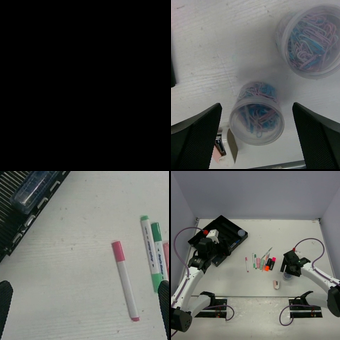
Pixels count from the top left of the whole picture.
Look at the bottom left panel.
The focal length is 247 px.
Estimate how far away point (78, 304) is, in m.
0.347
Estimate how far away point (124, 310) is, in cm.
36.8
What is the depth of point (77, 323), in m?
0.343
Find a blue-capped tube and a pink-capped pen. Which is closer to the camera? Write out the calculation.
Blue-capped tube: pixel (41, 175), depth ≈ 31.0 cm
Pink-capped pen: pixel (126, 280), depth ≈ 36.5 cm
Comparison: 31.0 < 36.5
Closer to the camera: blue-capped tube
